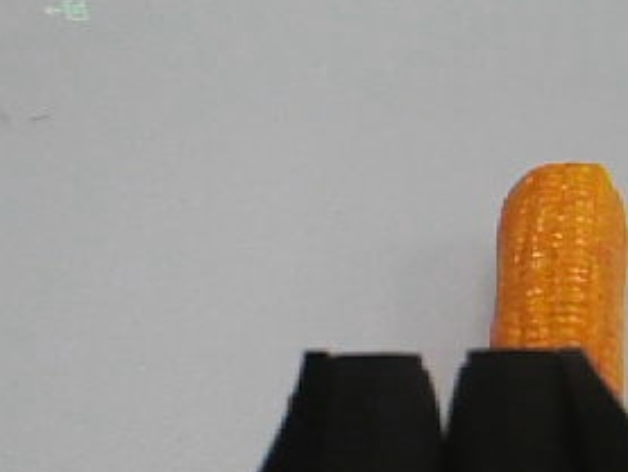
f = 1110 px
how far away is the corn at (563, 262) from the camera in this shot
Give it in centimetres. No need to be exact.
34 centimetres
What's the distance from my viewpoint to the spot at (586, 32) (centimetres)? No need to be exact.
56 centimetres
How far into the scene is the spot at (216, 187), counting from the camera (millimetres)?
487 millimetres
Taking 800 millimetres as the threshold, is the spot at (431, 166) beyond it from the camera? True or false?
false
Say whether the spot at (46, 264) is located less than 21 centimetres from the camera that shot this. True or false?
false
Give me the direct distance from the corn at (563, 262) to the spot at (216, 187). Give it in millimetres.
193 millimetres
